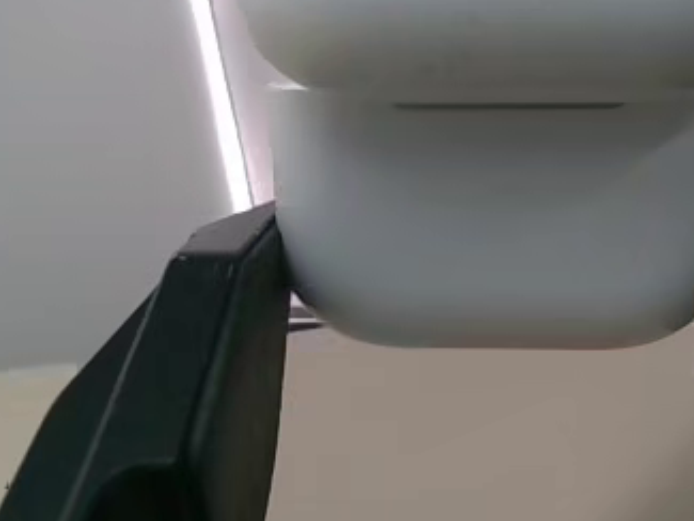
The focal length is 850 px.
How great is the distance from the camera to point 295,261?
94mm

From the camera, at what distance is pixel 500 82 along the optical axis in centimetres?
7.3

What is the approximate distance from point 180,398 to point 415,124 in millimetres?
36

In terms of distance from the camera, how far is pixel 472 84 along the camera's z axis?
74mm

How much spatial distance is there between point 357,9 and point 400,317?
0.035m

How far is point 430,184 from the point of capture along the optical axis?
0.280 feet

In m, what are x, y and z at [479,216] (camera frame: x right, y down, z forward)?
(0.014, -0.005, 0.086)

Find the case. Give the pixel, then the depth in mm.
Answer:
(505, 131), 82 mm

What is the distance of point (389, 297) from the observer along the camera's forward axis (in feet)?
0.297

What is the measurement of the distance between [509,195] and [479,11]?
2.2 centimetres

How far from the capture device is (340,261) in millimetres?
90

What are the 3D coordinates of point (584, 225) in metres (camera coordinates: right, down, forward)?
(0.024, -0.004, 0.084)

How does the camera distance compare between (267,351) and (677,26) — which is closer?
(677,26)

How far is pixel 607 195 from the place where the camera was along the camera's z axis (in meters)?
0.082

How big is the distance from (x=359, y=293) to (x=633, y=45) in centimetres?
3.9

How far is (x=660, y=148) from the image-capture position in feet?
0.260
